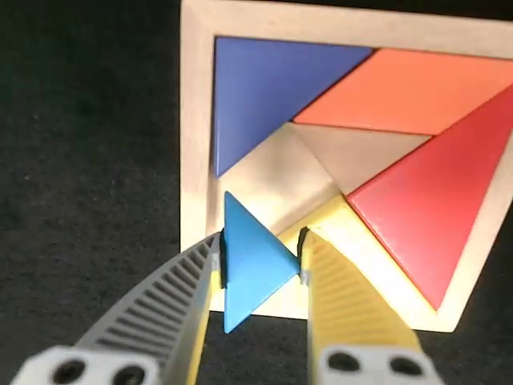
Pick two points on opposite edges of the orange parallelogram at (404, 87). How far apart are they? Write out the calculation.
Real size ≈ 2.6 cm
Opposite edges: (400, 132), (408, 51)
Size in the image = √((408 − 400)² + (132 − 51)²) = 81 px
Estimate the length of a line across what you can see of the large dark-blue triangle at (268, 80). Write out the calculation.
Real size ≈ 3.2 cm
Opposite edges: (233, 36), (295, 115)
Size in the image = √((295 − 233)² + (115 − 36)²) = 100 px
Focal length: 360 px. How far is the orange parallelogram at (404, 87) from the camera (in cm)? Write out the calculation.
Distance from the camera = focal length × real size ÷ size in the image = 360 × 2.6 ÷ 81 = 11.6 cm
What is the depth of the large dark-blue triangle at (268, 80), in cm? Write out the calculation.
Distance from the camera = focal length × real size ÷ size in the image = 360 × 3.2 ÷ 100 = 11.5 cm
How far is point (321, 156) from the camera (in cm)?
13.1
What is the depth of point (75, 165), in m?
0.145
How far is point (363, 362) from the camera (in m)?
0.072
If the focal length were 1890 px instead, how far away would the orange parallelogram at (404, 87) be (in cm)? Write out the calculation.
Distance from the camera = focal length × real size ÷ size in the image = 1890 × 2.6 ÷ 81 = 60.7 cm
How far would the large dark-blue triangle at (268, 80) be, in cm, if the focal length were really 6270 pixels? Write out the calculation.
Distance from the camera = focal length × real size ÷ size in the image = 6270 × 3.2 ÷ 100 = 200.6 cm
